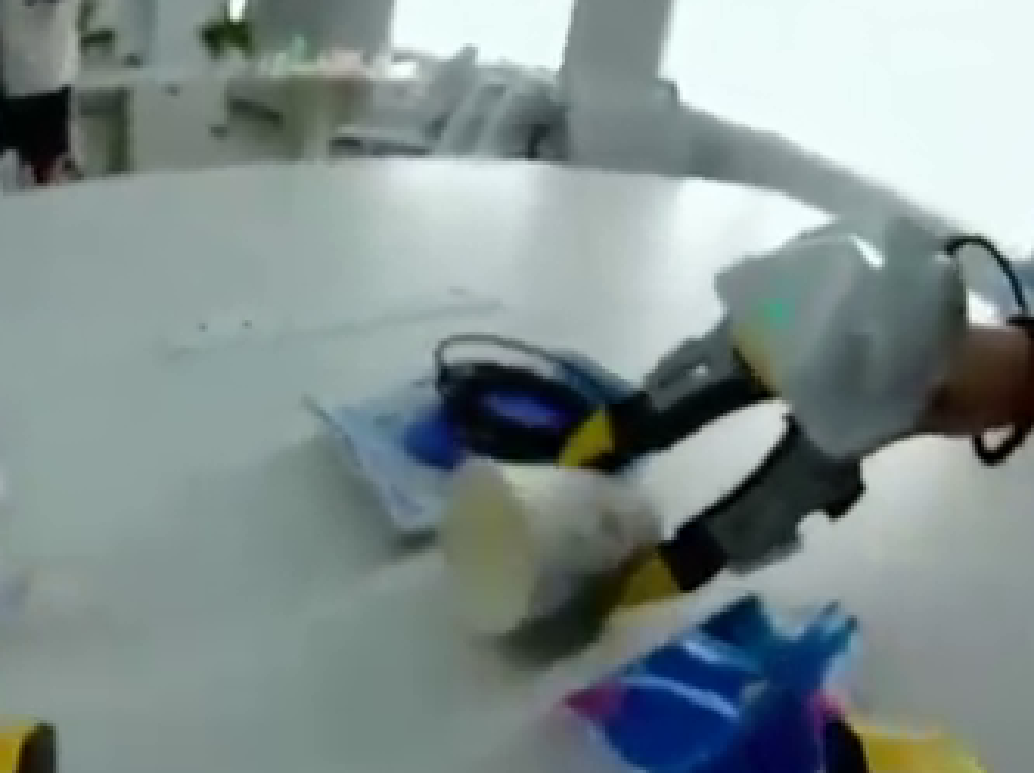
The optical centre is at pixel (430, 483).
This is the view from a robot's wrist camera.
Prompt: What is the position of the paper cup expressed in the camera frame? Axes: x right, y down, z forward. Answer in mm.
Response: (34, 28, 238)

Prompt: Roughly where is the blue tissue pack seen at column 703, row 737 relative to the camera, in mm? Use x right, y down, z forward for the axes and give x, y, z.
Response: (98, 102, 212)

